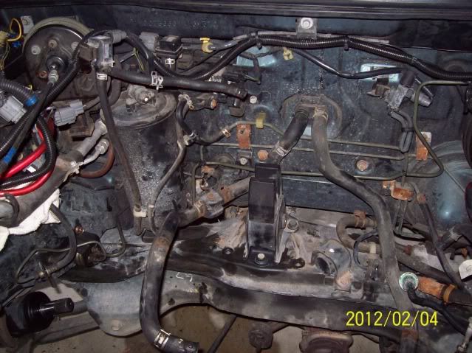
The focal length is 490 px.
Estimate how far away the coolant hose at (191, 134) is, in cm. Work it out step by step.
Endpoints: (179, 96), (229, 136)
Actual size ≈ 10.7 cm
Size in the image = √((229 − 179)² + (136 − 96)²) = 64 px
Distance = focal length × actual size / size in the image = 490 × 10.7 / 64 = 81.9 cm
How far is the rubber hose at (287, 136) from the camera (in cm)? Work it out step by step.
Endpoints: (308, 109), (272, 163)
Actual size ≈ 11.2 cm
Size in the image = √((308 − 272)² + (163 − 109)²) = 65 px
Distance = focal length × actual size / size in the image = 490 × 11.2 / 65 = 84.4 cm
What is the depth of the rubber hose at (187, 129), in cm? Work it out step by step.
Endpoints: (178, 99), (226, 136)
Actual size ≈ 10.1 cm
Size in the image = √((226 − 178)² + (136 − 99)²) = 61 px
Distance = focal length × actual size / size in the image = 490 × 10.1 / 61 = 81.1 cm
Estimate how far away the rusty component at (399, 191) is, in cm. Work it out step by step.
Endpoints: (382, 182), (413, 198)
Actual size ≈ 6.3 cm
Size in the image = √((413 − 382)² + (198 − 182)²) = 35 px
Distance = focal length × actual size / size in the image = 490 × 6.3 / 35 = 88.2 cm
